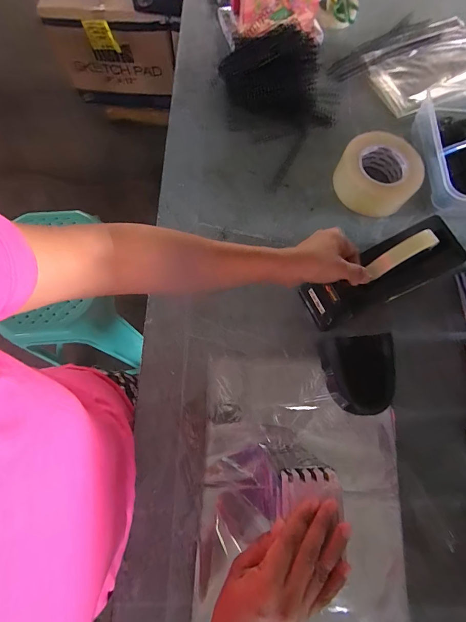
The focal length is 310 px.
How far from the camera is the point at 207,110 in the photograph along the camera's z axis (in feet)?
1.863

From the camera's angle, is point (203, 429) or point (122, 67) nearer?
point (203, 429)

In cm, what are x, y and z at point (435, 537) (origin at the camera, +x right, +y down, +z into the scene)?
(26.5, 29.5, 40.2)

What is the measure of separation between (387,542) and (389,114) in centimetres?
73.0

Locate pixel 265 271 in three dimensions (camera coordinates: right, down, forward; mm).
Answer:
(35, -43, 340)

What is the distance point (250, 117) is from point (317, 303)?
375 mm

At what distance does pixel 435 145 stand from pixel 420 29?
399 mm

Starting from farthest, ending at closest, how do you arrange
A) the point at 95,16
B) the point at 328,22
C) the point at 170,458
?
the point at 95,16 > the point at 328,22 > the point at 170,458

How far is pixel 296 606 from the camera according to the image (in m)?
0.241

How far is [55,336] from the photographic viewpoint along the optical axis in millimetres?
720

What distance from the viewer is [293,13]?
0.604 meters

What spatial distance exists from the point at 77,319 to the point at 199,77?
58.6 centimetres

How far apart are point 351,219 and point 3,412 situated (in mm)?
533

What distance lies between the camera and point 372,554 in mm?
392

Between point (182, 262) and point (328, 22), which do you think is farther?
point (328, 22)

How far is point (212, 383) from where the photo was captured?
0.438 m

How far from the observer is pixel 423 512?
1.341ft

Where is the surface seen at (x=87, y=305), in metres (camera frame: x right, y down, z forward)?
(-0.351, -0.013, 0.744)

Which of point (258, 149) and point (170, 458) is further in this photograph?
point (258, 149)

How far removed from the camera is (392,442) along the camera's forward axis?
1.375ft

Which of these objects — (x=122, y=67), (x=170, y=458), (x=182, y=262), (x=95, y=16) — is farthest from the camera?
(x=122, y=67)

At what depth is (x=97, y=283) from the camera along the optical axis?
0.300 m

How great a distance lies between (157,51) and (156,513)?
5.239 feet
